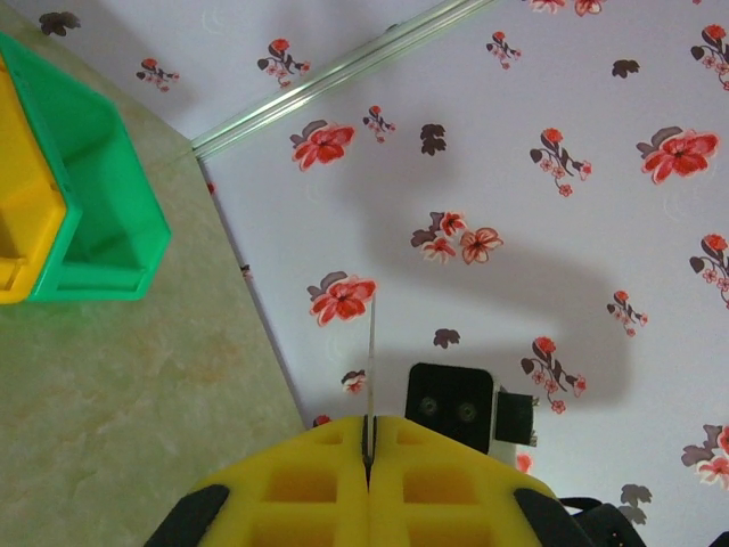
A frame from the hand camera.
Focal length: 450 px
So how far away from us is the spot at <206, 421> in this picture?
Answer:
around 46.4 cm
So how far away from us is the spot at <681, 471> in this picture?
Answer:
around 63.7 cm
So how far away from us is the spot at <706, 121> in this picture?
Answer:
around 69.5 cm
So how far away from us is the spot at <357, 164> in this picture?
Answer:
around 78.3 cm
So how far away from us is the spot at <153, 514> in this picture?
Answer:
around 34.1 cm
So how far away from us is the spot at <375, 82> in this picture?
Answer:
around 79.5 cm
